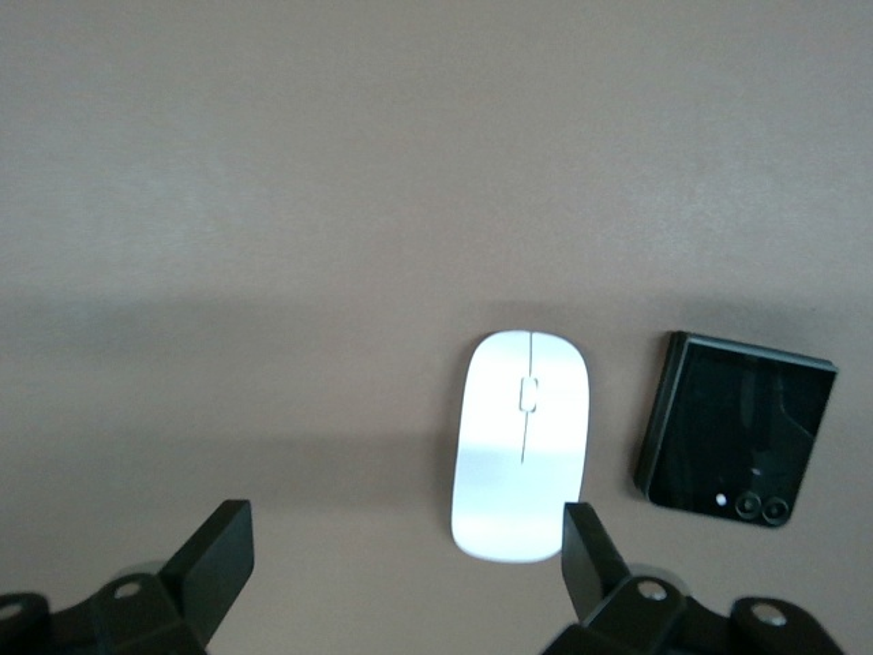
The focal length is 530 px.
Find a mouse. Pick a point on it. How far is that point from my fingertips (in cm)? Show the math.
Where the fingertips would meet: pixel (407, 533), depth ~ 16.4 cm
Mouse: pixel (523, 433), depth ~ 23.1 cm
Ahead = object depth - fingertip depth = 23.1 - 16.4 = 6.7 cm
Right of the fingertips ~ 4.6 cm
Down from the fingertips ~ -1.9 cm
Distance = sqrt(ahead**2 + right**2 + down**2) = sqrt(6.7**2 + 4.6**2 + (-1.9)**2) = 8.3 cm
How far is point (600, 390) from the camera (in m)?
0.253
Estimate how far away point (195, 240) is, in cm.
24.6
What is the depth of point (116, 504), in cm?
26.3
